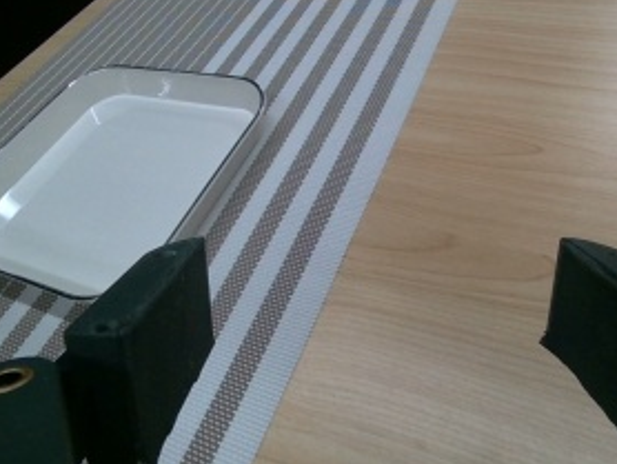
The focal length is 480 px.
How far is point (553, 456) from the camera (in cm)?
15.1
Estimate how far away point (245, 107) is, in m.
0.29
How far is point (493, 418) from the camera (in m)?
0.16
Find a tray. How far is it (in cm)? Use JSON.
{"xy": [103, 176], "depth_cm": 27.7}
